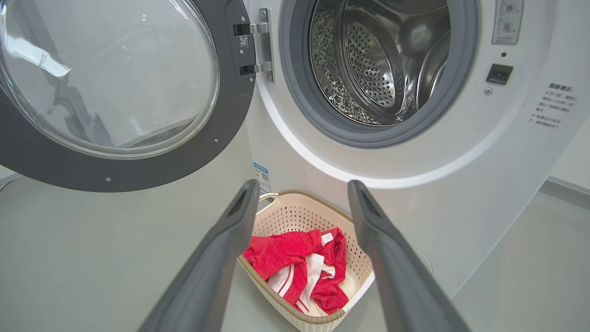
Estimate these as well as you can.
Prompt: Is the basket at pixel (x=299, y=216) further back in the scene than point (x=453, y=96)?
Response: yep

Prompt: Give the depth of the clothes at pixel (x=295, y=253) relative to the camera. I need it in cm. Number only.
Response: 49.5

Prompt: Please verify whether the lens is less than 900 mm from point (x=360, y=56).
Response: yep

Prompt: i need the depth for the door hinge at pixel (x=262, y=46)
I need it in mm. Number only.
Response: 454

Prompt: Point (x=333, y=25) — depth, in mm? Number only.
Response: 664

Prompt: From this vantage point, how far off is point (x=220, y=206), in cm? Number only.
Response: 73.7

